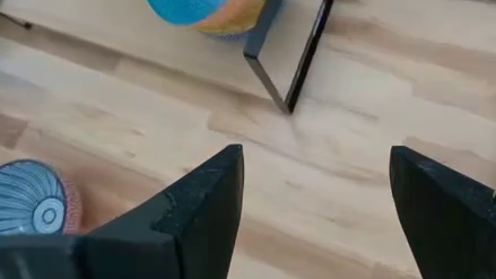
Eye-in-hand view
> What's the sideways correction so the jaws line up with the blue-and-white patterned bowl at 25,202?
About 302 millimetres left, I think.
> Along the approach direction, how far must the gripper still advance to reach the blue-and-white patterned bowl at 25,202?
Approximately 247 millimetres.
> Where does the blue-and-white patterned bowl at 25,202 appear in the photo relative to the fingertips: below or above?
The blue-and-white patterned bowl at 25,202 appears below the fingertips in the photo.
